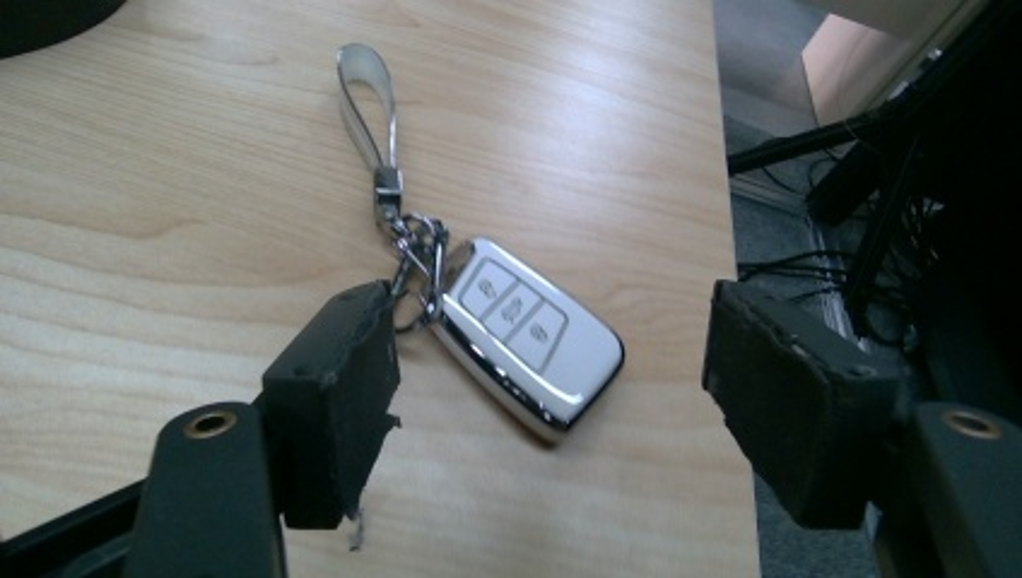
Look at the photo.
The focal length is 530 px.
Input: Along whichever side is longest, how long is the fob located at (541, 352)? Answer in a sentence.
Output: It comes to about 6.1cm.
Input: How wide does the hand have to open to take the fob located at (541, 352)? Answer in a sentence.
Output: It's about 3.9cm across.
